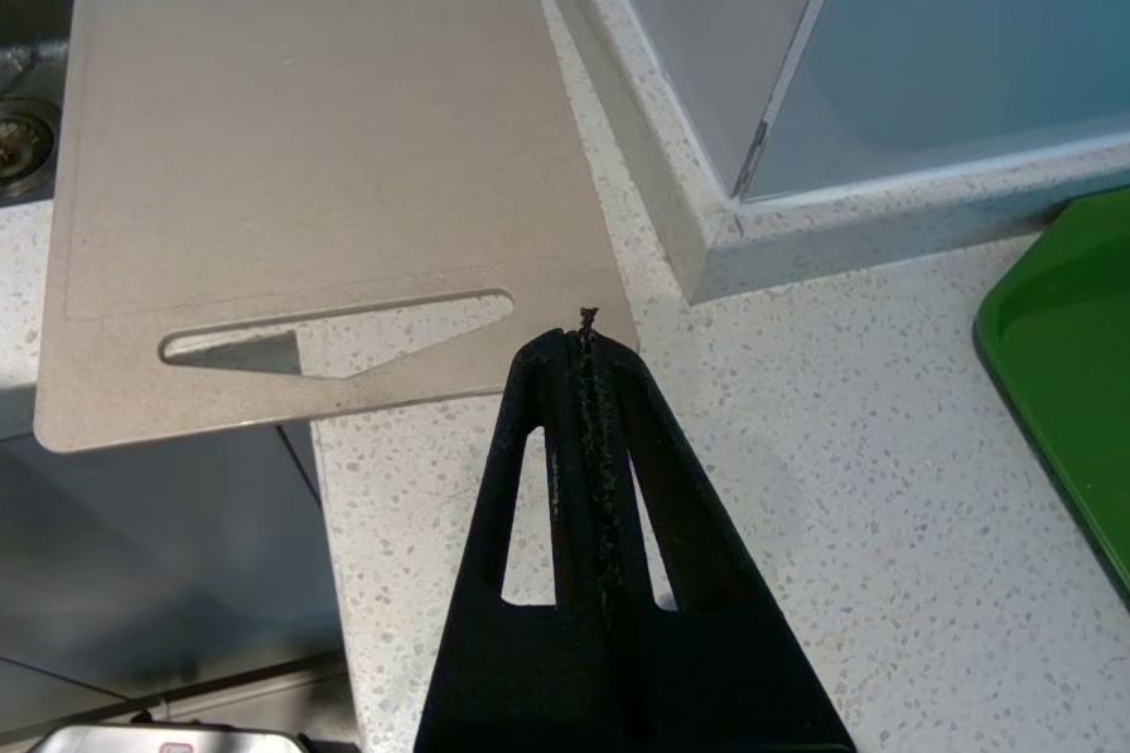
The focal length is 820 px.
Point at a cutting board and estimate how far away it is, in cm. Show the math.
Position in the image: (324, 168)
Edges: (57, 191), (595, 191)
Apparent span = 595 - 57 = 538 px
Actual span ~ 24.0 cm
Depth = focal length * actual span / apparent span = 820 * 24.0 / 538 = 36.6 cm
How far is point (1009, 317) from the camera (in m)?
0.316
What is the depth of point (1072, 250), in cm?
31.2
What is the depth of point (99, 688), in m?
0.804
